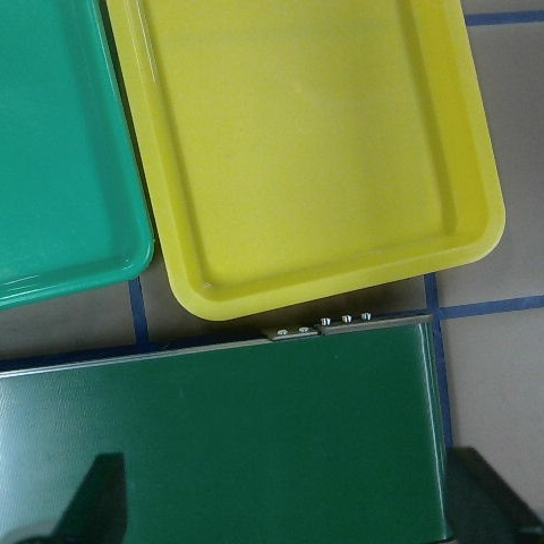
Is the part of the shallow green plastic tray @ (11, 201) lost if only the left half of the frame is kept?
no
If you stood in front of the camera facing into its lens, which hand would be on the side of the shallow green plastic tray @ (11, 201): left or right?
right
